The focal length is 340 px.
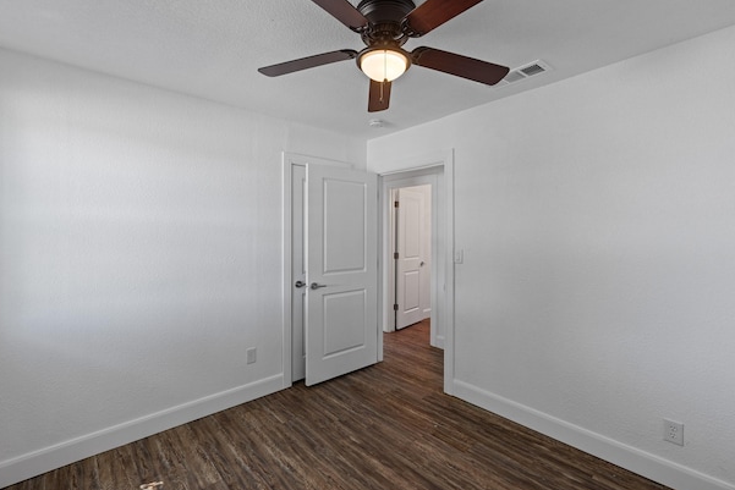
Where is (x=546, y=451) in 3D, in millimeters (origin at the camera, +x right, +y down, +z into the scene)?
(1154, 1336, 2257)

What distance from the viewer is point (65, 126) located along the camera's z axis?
6.87 feet

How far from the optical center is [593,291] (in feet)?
7.27

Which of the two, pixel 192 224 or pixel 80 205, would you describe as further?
pixel 192 224

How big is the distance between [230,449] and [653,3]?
3341 millimetres

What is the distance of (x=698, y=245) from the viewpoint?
72.7 inches

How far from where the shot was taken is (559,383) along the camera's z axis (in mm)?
2378

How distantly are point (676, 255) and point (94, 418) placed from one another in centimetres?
362

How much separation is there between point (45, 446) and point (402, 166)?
10.8 feet

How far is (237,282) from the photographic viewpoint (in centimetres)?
284

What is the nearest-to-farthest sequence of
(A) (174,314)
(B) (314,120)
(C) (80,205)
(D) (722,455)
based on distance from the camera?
(D) (722,455), (C) (80,205), (A) (174,314), (B) (314,120)

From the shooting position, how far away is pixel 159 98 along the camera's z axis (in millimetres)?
2438

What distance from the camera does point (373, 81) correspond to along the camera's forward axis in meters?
1.65

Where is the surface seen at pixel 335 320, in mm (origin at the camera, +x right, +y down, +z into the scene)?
(-310, 732, 3335)

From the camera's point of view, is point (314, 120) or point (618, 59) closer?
point (618, 59)

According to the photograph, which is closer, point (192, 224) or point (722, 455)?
point (722, 455)

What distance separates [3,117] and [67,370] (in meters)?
1.52

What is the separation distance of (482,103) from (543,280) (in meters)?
1.44

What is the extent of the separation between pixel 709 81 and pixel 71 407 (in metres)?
4.08

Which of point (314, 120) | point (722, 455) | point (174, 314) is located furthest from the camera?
point (314, 120)

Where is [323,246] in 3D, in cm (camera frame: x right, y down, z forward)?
(-41, 1, 321)

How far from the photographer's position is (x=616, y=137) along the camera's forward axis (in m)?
2.11

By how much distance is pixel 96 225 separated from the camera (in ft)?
7.23
